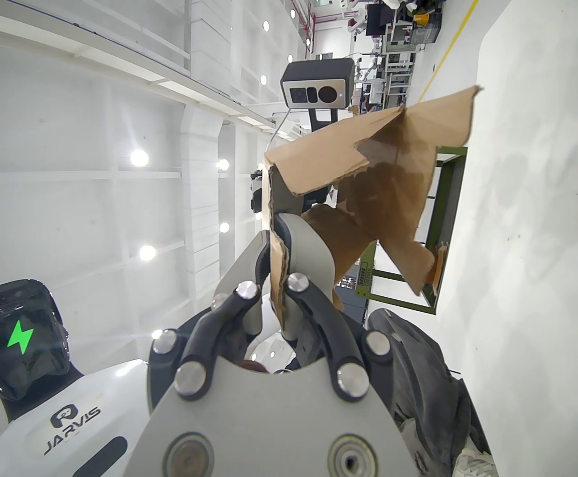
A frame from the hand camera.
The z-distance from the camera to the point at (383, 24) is 233cm.
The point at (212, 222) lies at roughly 443cm from the camera.
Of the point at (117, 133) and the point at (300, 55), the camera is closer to the point at (117, 133).
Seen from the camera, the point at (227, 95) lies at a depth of 416cm.
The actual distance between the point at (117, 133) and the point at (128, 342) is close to 347cm.
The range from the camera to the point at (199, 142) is 392cm.
